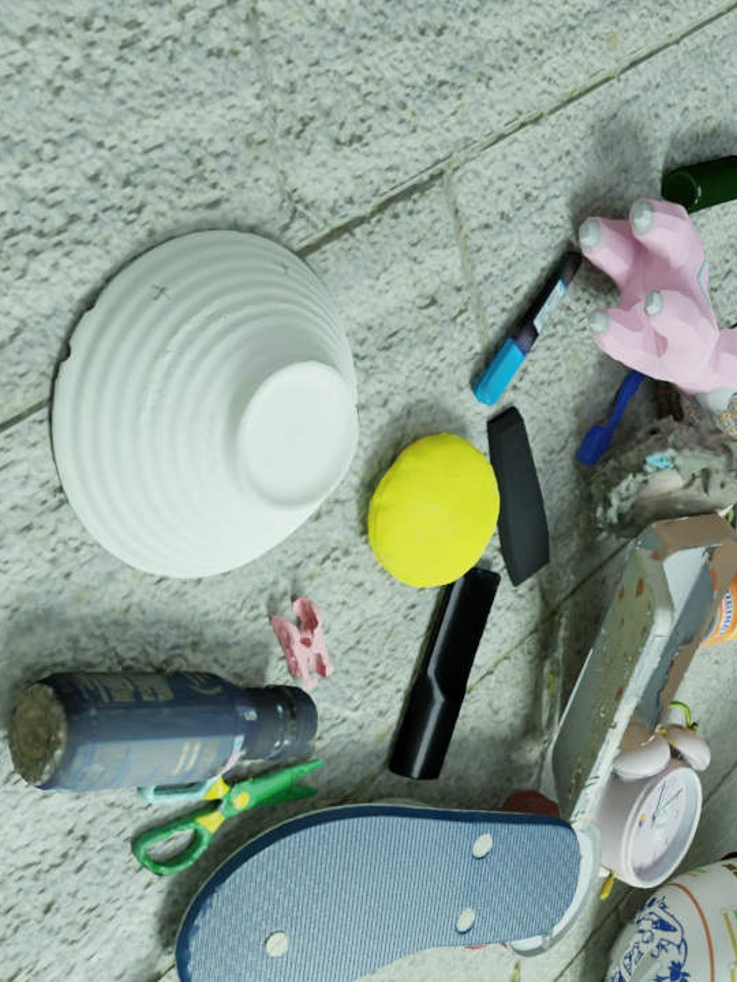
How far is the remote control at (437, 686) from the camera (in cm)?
81.0
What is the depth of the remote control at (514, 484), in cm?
82.6
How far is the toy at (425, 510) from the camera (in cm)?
74.6
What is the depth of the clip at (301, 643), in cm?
71.1
